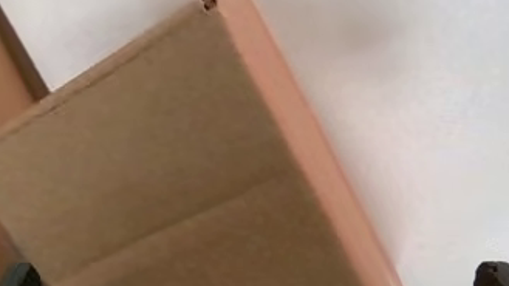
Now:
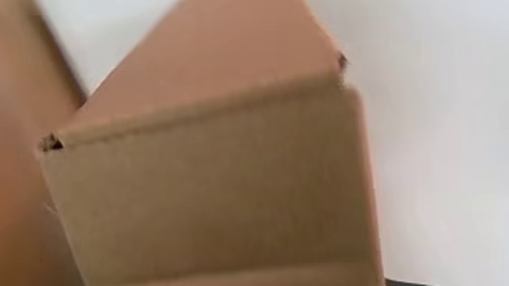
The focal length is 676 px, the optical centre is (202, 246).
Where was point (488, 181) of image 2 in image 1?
[411, 89]
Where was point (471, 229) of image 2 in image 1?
[392, 145]
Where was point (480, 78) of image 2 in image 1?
out of view
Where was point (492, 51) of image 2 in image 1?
out of view
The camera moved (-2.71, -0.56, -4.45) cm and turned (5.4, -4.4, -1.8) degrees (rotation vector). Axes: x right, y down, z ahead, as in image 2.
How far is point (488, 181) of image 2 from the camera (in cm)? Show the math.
Same point in image 1: (411, 89)
Lens distortion: small
Corrected for the turn = (411, 89) rotated by (-5.4, 4.4, 1.8) degrees = (469, 159)
Parallax in y = 159 - 181 = -22 px
Pixels from centre = 159 - 246 = -87 px
Depth = (focal length × move down - pixels from centre × move ahead) / parallax = (676 × (-0.56) - (-87) × (-4.45)) / (-22) = (-378.56 - 387.15) / (-22) = -765.71 / (-22) = 34.8 cm
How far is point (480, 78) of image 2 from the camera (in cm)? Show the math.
Same point in image 1: out of view, so can't triangulate
Depth by eye ≈ 32.2 cm
